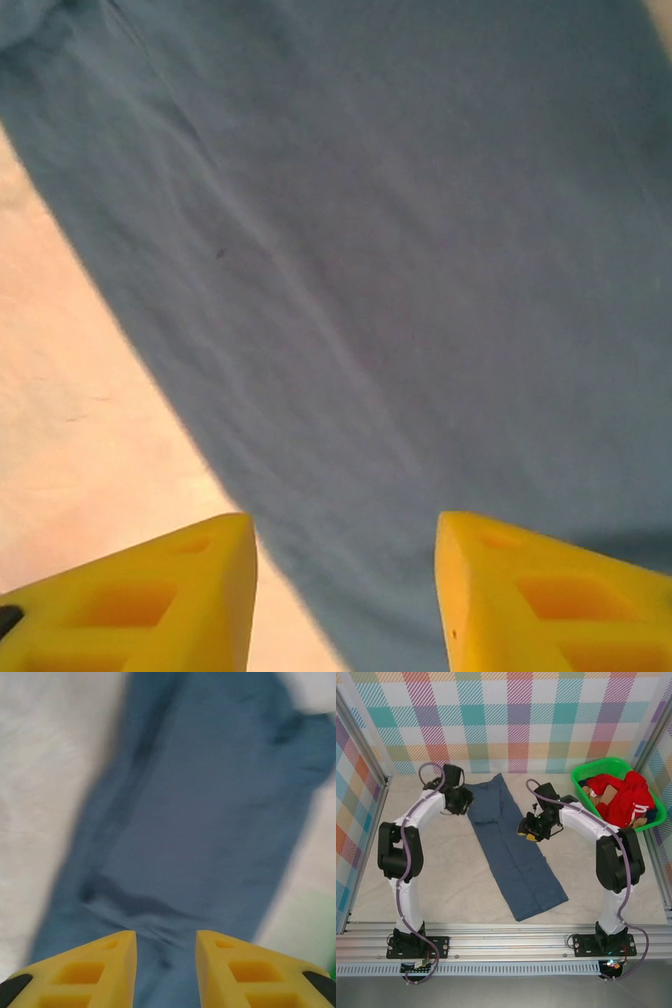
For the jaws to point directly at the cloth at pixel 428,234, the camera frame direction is up.
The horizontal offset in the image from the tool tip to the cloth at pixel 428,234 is 2.5 cm to the right.
